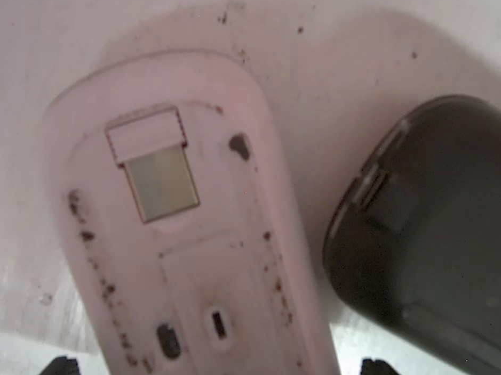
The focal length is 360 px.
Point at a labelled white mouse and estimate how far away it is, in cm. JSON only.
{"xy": [171, 193], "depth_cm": 7.3}
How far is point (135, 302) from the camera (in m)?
0.077
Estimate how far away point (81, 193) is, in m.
0.073
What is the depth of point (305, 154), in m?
0.096
